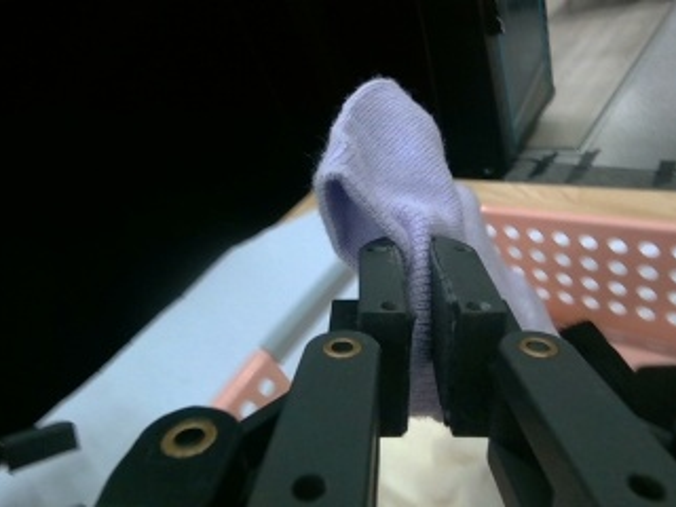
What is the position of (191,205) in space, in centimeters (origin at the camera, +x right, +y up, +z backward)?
(-37.2, 12.1, -120.7)

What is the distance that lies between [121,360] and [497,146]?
1.32 meters

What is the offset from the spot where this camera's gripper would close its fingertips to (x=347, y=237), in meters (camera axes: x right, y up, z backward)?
(-0.016, 0.011, -0.013)

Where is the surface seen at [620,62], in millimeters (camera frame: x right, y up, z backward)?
(1286, 875, -1980)

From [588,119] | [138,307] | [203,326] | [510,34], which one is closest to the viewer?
[203,326]

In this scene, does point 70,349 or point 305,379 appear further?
point 70,349

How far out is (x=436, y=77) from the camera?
4.473ft

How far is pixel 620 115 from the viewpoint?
1654 millimetres

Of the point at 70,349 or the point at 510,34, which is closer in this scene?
the point at 70,349

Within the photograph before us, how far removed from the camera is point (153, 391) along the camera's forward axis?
1.394 feet

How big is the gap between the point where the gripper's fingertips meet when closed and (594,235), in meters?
0.17

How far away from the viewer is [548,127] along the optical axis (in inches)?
70.32

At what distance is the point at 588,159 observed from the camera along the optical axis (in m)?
1.52

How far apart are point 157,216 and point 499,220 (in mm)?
1017

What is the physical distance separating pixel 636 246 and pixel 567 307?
0.217 feet

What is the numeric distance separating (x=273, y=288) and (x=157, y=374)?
13.3 centimetres

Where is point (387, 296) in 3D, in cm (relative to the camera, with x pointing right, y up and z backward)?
(0.9, -0.8, -8.2)

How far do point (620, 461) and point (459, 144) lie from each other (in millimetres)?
1542

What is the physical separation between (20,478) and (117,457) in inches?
3.32

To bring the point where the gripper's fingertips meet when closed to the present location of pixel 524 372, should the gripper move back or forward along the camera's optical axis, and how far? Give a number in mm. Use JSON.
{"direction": "back", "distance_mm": 48}

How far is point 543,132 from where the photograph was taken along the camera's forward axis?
1.77 m

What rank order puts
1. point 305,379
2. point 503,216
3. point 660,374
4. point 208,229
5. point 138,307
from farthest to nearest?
point 208,229
point 138,307
point 503,216
point 660,374
point 305,379

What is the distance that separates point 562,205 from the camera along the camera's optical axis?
38.5cm

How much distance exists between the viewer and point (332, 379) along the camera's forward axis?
6.4cm

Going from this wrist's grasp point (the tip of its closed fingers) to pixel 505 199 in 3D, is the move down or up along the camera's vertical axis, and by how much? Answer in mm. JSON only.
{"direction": "up", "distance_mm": 58}

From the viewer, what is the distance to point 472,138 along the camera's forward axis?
4.834 feet
